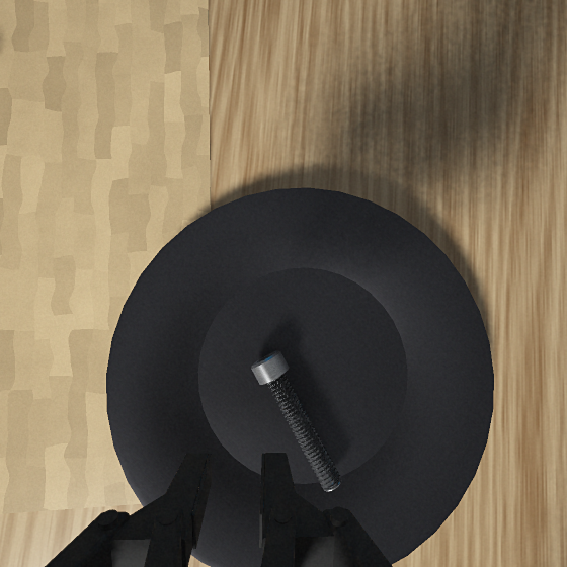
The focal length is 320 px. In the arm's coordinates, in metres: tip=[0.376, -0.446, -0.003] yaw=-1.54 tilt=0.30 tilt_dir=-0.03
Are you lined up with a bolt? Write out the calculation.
Bolt: pixel (297, 418)
Spot straight below the gripper: (246, 409)
Offset right in the image: about 0.028 m
Offset up in the image: about -0.001 m
Image right, in the arm's axes = (cos(yaw), sin(yaw)) = (cos(-1.54), sin(-1.54)) = (0.031, -1.000)
Image up, in the arm's axes = (-sin(yaw), cos(yaw)) = (1.000, 0.031)
Move = offset right * image right + offset up * image up = 0.028 * (0.031, -1.000) + (-0.001) * (1.000, 0.031) = (0.000, -0.028) m
New position = tip + move = (0.376, -0.446) + (0.000, -0.028) = (0.376, -0.474) m
Length of the move = sqrt(0.000^2 + (-0.028)^2) = 0.028 m
Lined up (within 0.02 m)? 0.028 >= 0.02, so no
